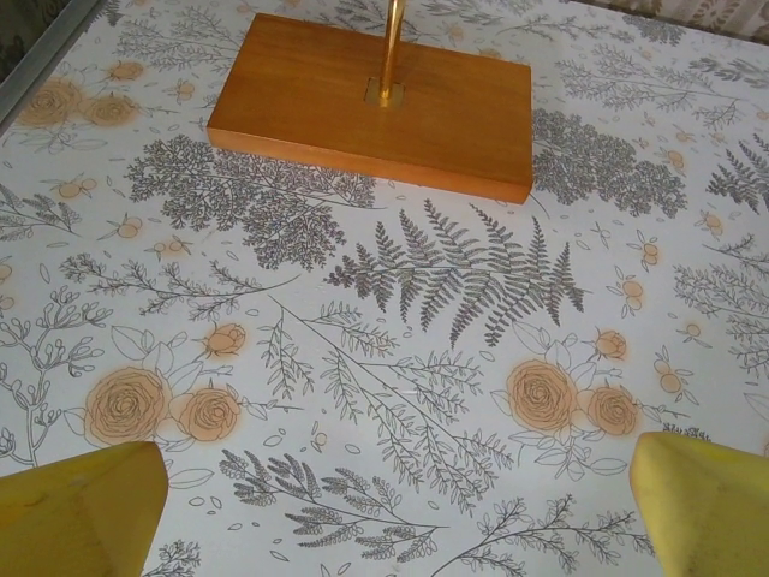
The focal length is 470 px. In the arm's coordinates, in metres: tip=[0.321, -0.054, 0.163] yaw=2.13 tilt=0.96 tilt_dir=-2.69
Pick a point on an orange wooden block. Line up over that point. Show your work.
Orange wooden block: at (292, 102)
Where the gripper would land: (352, 510)
Offset right in the image ≈ -0.048 m
Offset up in the image ≈ 0.244 m
Image right, in the arm's axes = (cos(yaw), sin(yaw)) = (cos(2.13), sin(2.13)) = (-0.531, 0.848)
Image up, in the arm's axes = (-sin(yaw), cos(yaw)) = (-0.848, -0.531)
Move = offset right × image right + offset up × image up = -0.048 × (-0.531, 0.848) + 0.244 × (-0.848, -0.531) = (-0.181, -0.170) m
Goal = tip + move = (0.321, -0.054) + (-0.181, -0.170) = (0.140, -0.224) m
Length of the move = √((-0.181)² + (-0.170)²) = 0.248 m
Lined up to begin with (within 0.02 m)? 0.248 ≥ 0.02, so no
